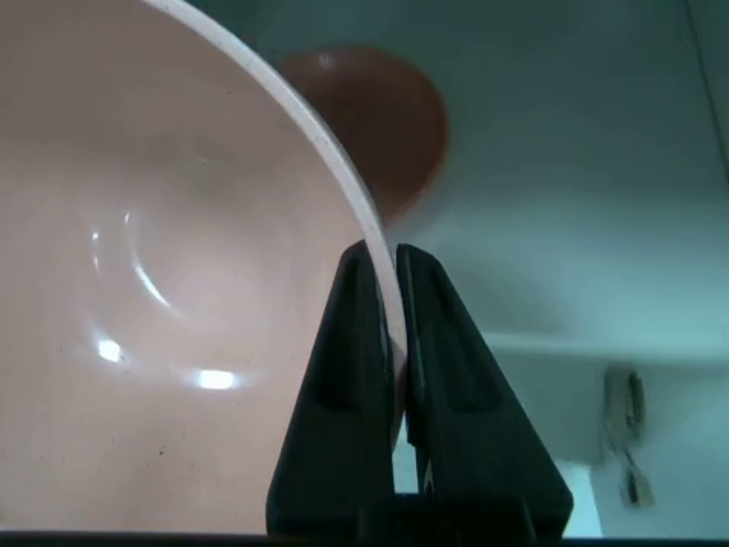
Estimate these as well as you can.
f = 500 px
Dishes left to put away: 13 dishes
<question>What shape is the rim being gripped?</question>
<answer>Curved, like part of a circle</answer>
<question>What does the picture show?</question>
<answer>A dark gripper holds the rim of a large, glossy pinkish bowl, with a reddish-brown rounded object behind it.</answer>
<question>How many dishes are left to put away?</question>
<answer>13 dishes</answer>
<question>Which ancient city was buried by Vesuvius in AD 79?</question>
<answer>Pompeii</answer>
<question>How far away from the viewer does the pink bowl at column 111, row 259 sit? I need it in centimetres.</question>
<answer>15.8</answer>
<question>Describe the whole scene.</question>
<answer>A black two-fingered gripper is closed around the rim of a pale pink, shiny bowl that fills the left side. Behind it, a darker reddish-brown rounded object sits on a pale, greenish surface. Some blurry metallic-looking hardware is visible at the lower right.</answer>
